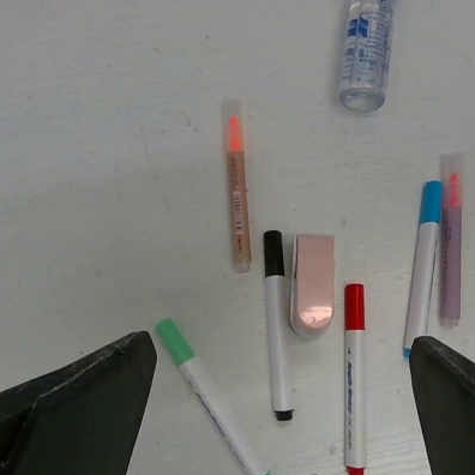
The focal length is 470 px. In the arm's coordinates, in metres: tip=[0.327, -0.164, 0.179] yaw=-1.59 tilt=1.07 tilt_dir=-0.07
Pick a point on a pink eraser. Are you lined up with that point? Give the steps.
Pink eraser: at (312, 294)
Spot straight below the gripper: (267, 363)
Gap right in the picture ~ 0.024 m
Gap up in the picture ~ 0.038 m
Picture right, in the arm's axes = (cos(yaw), sin(yaw)) = (cos(-1.59), sin(-1.59)) = (-0.019, -1.000)
Picture up, in the arm's axes = (-sin(yaw), cos(yaw)) = (1.000, -0.019)
Move = gap right * picture right + gap up * picture up = 0.024 * (-0.019, -1.000) + 0.038 * (1.000, -0.019) = (0.038, -0.025) m
New position = tip + move = (0.327, -0.164) + (0.038, -0.025) = (0.365, -0.189) m
Distance to move = sqrt(0.038**2 + (-0.025)**2) = 0.045 m
Lined up (within 0.02 m)? 0.045 >= 0.02, so no
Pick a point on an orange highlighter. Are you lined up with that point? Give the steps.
Orange highlighter: at (235, 143)
Spot straight below the gripper: (267, 363)
Gap right in the picture ~ -0.025 m
Gap up in the picture ~ 0.147 m
Picture right, in the arm's axes = (cos(yaw), sin(yaw)) = (cos(-1.59), sin(-1.59)) = (-0.019, -1.000)
Picture up, in the arm's axes = (-sin(yaw), cos(yaw)) = (1.000, -0.019)
Move = gap right * picture right + gap up * picture up = -0.025 * (-0.019, -1.000) + 0.147 * (1.000, -0.019) = (0.147, 0.022) m
New position = tip + move = (0.327, -0.164) + (0.147, 0.022) = (0.474, -0.142) m
Distance to move = sqrt(0.147**2 + 0.022**2) = 0.149 m
Lined up (within 0.02 m)? 0.149 >= 0.02, so no
